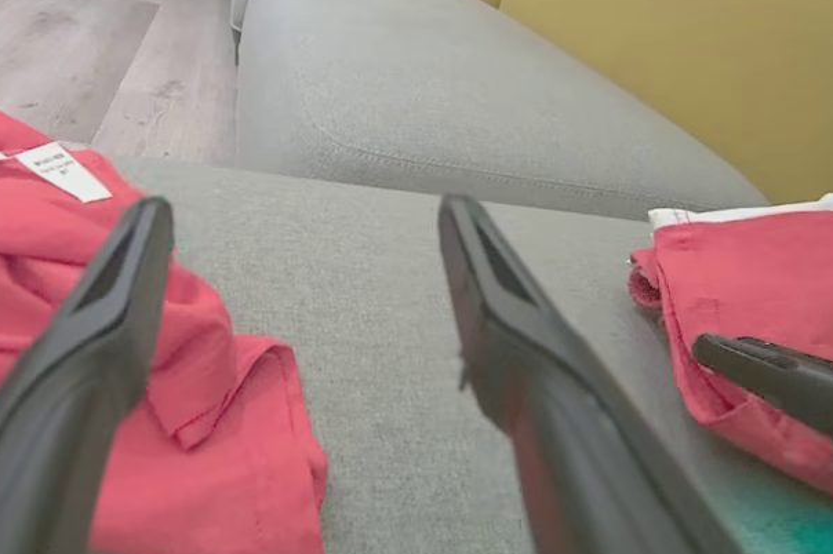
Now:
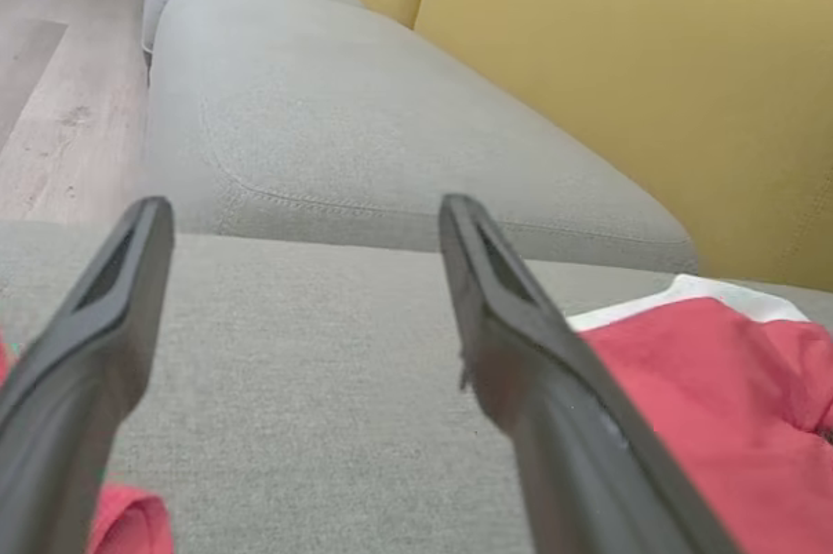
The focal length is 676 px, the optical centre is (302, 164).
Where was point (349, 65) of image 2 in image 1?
[435, 38]
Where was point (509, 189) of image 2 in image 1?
[591, 156]
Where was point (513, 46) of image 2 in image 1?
[601, 24]
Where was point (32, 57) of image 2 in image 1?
[128, 33]
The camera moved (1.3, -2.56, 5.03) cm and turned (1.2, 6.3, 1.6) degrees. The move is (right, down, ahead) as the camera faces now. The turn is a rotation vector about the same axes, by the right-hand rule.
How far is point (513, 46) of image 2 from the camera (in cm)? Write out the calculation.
Same point in image 1: (601, 24)
Lens distortion: small
With the camera's turn undone = (601, 24) rotated by (-1.2, -6.3, -1.6) degrees = (511, 37)
Parallax in y = 37 - 46 = -9 px, too small to triangulate
Depth ≈ 123.1 cm
